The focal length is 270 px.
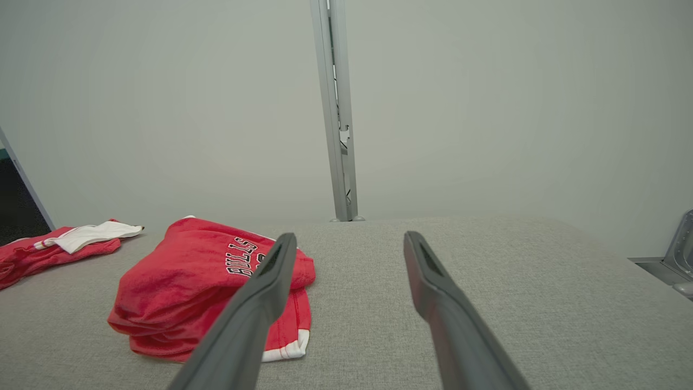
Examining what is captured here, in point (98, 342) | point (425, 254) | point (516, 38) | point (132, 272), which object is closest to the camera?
point (425, 254)

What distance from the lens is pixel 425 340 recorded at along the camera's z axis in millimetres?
232

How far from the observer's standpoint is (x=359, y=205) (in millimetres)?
787

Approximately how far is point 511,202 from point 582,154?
8.00 inches

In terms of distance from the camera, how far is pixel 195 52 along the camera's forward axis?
62.8 centimetres

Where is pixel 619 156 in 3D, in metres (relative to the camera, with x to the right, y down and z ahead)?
(0.708, -0.161, 0.659)

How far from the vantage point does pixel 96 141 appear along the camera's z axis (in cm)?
73.7

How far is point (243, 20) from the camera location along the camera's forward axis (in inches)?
23.44

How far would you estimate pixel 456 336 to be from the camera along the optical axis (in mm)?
64

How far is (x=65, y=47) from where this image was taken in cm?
63.1

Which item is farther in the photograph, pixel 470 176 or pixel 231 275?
pixel 470 176

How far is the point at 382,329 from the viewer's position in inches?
9.66

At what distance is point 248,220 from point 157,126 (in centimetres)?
34.8

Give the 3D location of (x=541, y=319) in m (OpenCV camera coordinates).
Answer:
(0.184, 0.096, 0.246)

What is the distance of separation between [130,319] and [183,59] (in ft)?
2.223

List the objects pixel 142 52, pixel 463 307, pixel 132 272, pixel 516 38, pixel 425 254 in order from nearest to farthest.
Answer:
pixel 463 307 < pixel 425 254 < pixel 132 272 < pixel 516 38 < pixel 142 52

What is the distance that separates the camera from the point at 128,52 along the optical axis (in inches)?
24.94

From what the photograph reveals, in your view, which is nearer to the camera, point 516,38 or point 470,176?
point 516,38

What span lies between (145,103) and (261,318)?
86.0cm

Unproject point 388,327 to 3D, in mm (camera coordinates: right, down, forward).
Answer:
(39, 102, 246)

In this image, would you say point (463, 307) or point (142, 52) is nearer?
point (463, 307)

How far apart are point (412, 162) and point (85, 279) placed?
0.692m

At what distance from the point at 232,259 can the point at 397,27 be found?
615 mm
